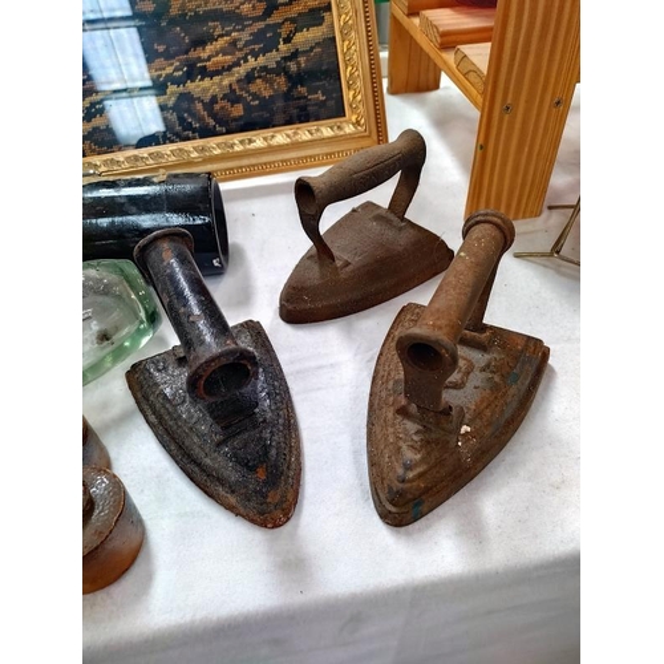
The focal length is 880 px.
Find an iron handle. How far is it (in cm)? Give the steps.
Position in the image: (452, 311)
Endpoints: (412, 401), (499, 213)
Span in the image = √((499 − 412)² + (401 − 213)²) = 207 px
True span ≈ 10.3 cm
Distance from the camera = focal length × true span ÷ span in the image = 880 × 10.3 ÷ 207 = 43.8 cm
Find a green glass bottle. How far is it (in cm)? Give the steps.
Position in the image: (114, 315)
Endpoints: (105, 372), (122, 260)
Span in the image = √((122 − 105)² + (372 − 260)²) = 113 px
True span ≈ 7.0 cm
Distance from the camera = focal length × true span ÷ span in the image = 880 × 7.0 ÷ 113 = 54.5 cm
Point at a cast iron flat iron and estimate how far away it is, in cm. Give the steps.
Position in the image: (449, 383)
Endpoints: (401, 523), (502, 215)
Span in the image = √((502 − 401)² + (523 − 215)²) = 324 px
True span ≈ 17.2 cm
Distance from the camera = focal length × true span ÷ span in the image = 880 × 17.2 ÷ 324 = 46.7 cm
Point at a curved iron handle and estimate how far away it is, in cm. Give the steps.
Position in the image: (199, 327)
Endpoints: (154, 231), (242, 416)
Span in the image = √((242 − 154)² + (416 − 231)²) = 205 px
True span ≈ 10.6 cm
Distance from the camera = focal length × true span ÷ span in the image = 880 × 10.6 ÷ 205 = 45.5 cm
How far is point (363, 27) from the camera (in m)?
0.646
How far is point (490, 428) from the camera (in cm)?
47.3
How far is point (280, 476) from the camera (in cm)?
46.6
